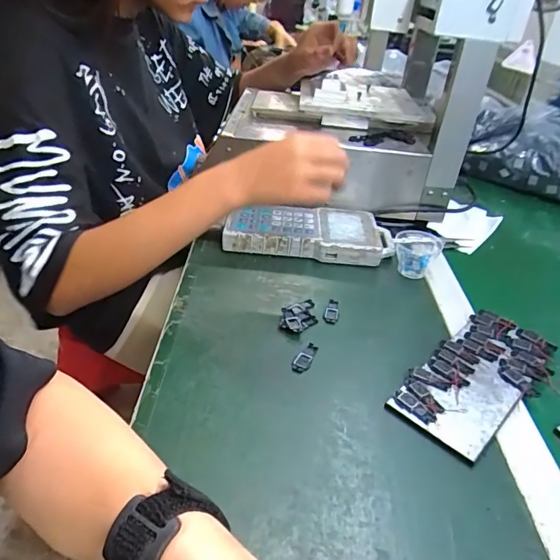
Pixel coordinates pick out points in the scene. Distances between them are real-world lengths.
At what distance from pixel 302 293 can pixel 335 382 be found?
0.13 metres

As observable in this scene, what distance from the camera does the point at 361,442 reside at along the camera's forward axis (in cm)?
36.7

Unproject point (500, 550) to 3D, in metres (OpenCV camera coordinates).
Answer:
(0.149, 0.183, 0.308)

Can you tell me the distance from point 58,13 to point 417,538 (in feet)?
2.10

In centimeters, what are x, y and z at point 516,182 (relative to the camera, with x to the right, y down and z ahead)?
(43.4, -17.8, 83.9)

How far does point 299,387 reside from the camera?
0.41 m

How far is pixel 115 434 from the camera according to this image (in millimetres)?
286

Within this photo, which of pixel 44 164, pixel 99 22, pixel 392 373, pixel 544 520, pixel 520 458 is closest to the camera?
pixel 544 520

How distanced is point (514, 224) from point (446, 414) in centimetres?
60.0

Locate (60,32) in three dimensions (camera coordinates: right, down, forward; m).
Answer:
(-0.256, -0.288, 0.530)

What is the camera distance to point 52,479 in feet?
0.84

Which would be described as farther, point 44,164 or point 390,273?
point 390,273

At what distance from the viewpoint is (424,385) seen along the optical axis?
409 mm

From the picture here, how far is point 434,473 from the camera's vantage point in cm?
34.9

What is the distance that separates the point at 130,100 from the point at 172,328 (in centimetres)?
41.5

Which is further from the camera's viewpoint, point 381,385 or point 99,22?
point 99,22

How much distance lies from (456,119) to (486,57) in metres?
0.07

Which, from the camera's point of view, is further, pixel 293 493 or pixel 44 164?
pixel 44 164

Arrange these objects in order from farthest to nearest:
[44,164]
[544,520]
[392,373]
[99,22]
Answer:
[99,22] → [44,164] → [392,373] → [544,520]

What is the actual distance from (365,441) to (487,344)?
0.599 ft

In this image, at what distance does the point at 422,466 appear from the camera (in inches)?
13.91

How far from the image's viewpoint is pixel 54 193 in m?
0.53

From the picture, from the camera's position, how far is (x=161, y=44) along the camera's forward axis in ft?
2.50
